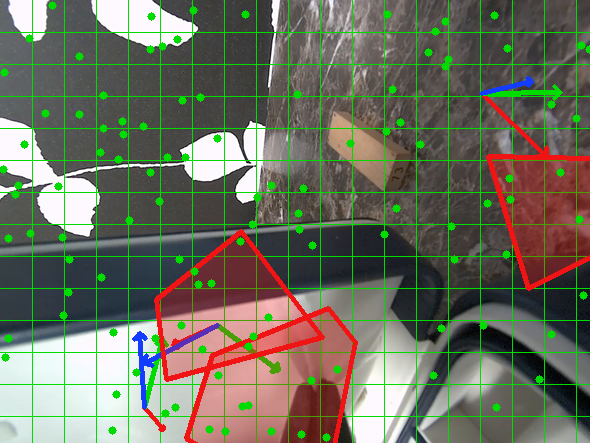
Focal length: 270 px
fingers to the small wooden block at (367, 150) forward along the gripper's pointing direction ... 0.129 m
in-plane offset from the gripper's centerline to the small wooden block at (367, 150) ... right 0.035 m, up 0.054 m
